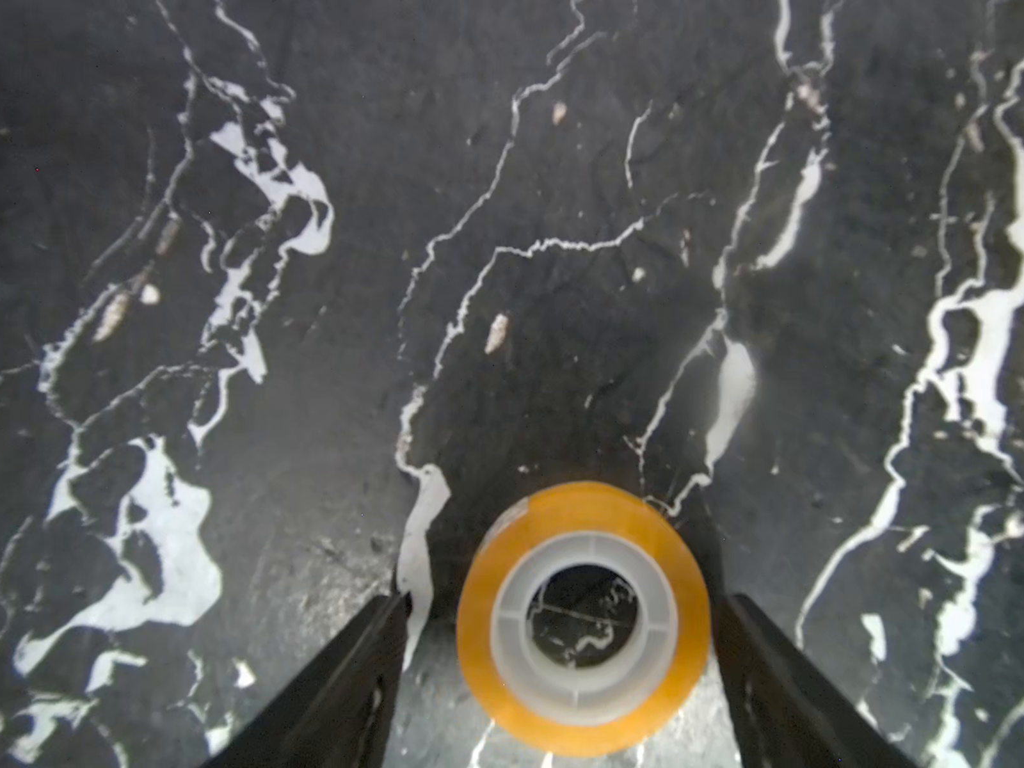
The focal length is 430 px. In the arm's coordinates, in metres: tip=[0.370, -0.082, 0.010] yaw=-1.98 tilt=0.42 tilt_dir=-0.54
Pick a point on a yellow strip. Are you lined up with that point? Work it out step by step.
Yellow strip: pixel (570, 507)
Going straight down, the gripper lands at: (563, 610)
Gap right in the image ≈ 0.001 m
Gap up in the image ≈ 0.025 m
Image right, in the arm's axes = (cos(yaw), sin(yaw)) = (cos(-1.98), sin(-1.98)) = (-0.398, -0.917)
Image up, in the arm's axes = (-sin(yaw), cos(yaw)) = (0.917, -0.398)
Move = gap right * image right + gap up * image up = 0.001 * (-0.398, -0.917) + 0.025 * (0.917, -0.398) = (0.023, -0.011) m
New position = tip + move = (0.370, -0.082) + (0.023, -0.011) = (0.393, -0.093) m
Length of the move = sqrt(0.023^2 + (-0.011)^2) = 0.025 m
Lined up (within 0.02 m)? 0.025 >= 0.02, so no
